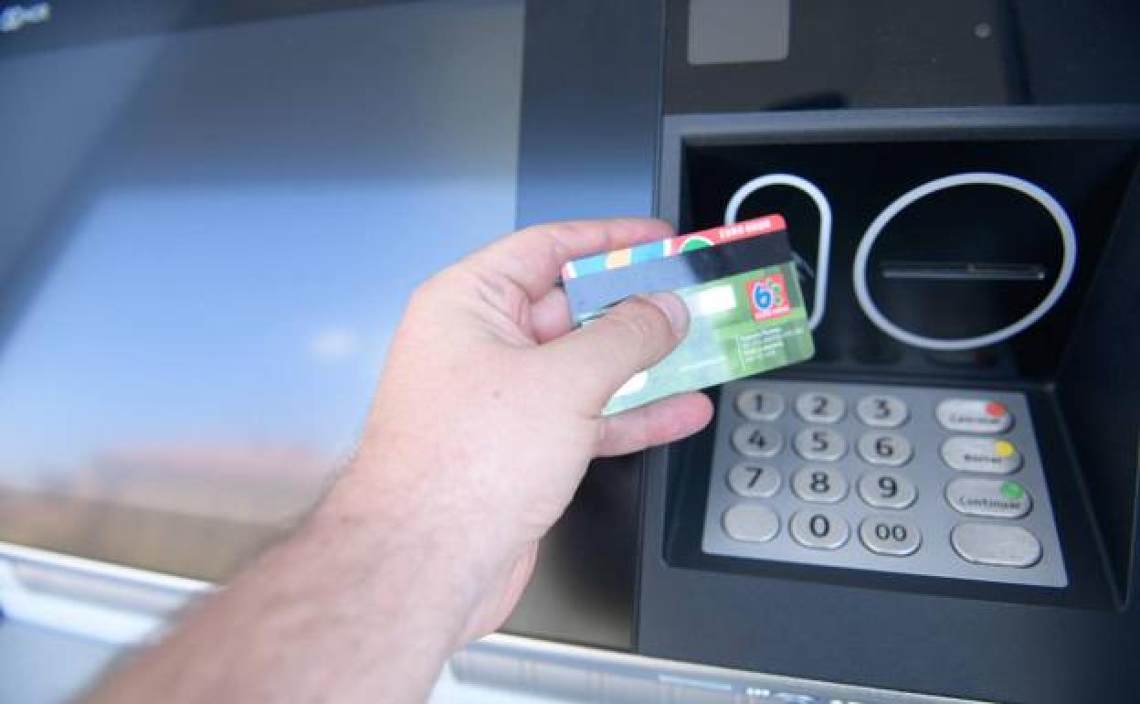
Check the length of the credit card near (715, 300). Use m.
0.087

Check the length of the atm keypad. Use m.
0.128

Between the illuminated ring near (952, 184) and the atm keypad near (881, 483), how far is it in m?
0.114

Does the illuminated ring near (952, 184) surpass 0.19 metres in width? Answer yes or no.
no

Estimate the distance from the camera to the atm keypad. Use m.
0.430

